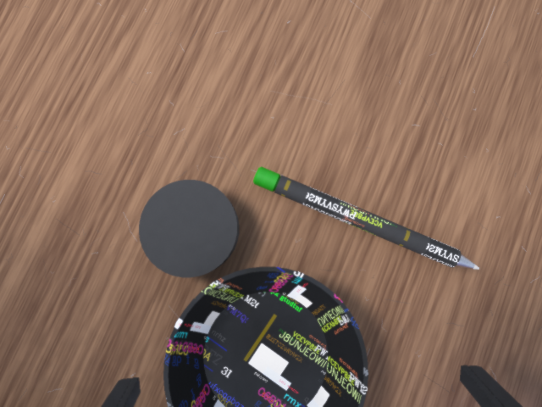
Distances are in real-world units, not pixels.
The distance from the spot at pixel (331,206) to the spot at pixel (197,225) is 0.06 m.
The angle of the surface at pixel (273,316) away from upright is 90°.
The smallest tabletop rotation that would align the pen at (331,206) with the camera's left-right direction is 23°.
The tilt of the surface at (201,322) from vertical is 33°.
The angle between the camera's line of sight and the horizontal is 83°.
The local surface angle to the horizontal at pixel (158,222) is 0°.
